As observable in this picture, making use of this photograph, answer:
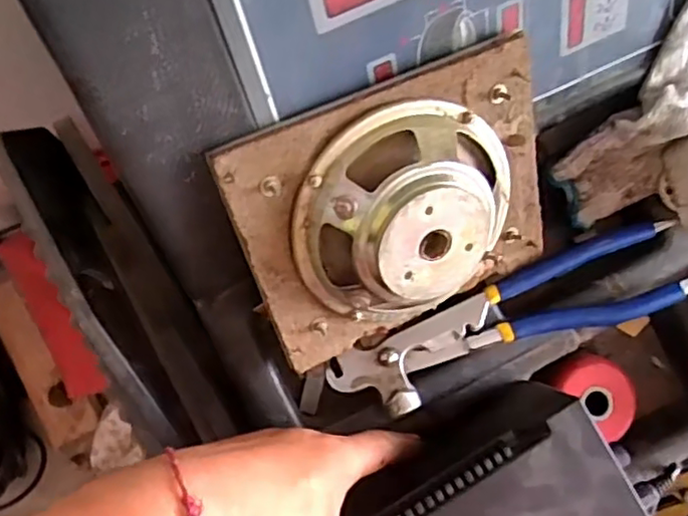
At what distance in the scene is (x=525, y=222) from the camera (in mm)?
380

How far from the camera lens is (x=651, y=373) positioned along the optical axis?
18.70 inches

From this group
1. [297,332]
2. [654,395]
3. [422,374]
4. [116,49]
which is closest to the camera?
[116,49]

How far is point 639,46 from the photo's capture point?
37.5 centimetres

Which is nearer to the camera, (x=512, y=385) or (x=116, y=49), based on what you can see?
(x=116, y=49)

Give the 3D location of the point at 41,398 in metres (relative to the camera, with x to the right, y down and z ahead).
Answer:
(-0.510, 0.237, 1.102)

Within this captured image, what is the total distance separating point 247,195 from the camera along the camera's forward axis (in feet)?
0.999

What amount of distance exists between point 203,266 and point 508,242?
177mm

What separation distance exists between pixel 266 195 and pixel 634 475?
0.310 metres

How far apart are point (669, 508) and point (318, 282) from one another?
1.087 ft

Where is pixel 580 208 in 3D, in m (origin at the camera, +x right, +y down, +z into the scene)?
(0.152, -0.032, 0.415)

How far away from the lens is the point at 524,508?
1.080ft

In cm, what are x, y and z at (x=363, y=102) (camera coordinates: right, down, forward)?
(0.9, -7.3, 30.6)

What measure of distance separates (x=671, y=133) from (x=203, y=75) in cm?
26.7

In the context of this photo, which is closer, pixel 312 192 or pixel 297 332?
pixel 312 192

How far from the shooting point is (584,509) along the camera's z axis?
33.4 centimetres

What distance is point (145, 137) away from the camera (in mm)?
281

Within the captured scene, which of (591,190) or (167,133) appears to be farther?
(591,190)

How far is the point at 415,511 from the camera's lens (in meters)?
0.329

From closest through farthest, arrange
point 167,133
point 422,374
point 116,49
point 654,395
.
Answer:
1. point 116,49
2. point 167,133
3. point 422,374
4. point 654,395

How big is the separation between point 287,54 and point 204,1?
0.144 feet

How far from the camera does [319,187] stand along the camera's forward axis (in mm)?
310

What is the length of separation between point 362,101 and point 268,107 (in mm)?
44
